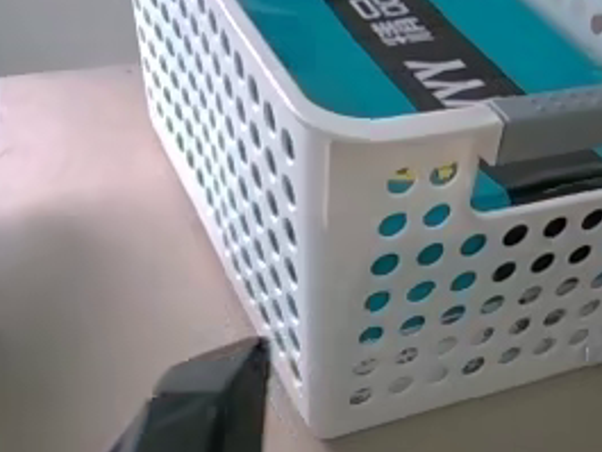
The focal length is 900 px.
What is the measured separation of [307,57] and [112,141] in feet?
0.47

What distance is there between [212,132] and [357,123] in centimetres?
12.7

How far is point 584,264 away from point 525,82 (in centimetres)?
8.9

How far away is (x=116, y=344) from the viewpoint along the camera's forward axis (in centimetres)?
34.5

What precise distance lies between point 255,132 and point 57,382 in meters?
0.12

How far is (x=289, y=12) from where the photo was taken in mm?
386

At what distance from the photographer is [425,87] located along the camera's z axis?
34.3cm

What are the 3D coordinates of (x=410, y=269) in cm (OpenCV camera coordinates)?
(3.2, 1.3, 26.0)

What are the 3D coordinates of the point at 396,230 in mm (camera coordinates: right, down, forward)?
(27, 1, 248)

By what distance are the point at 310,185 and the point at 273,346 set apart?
0.10m

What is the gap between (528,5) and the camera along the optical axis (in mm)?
396

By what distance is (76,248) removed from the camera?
15.43 inches

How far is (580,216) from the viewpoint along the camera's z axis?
271 mm

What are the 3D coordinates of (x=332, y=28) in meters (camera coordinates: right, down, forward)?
(0.014, -0.080, 0.376)

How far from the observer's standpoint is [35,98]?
1.627 ft

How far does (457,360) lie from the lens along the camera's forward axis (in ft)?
0.99

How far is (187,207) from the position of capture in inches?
16.53
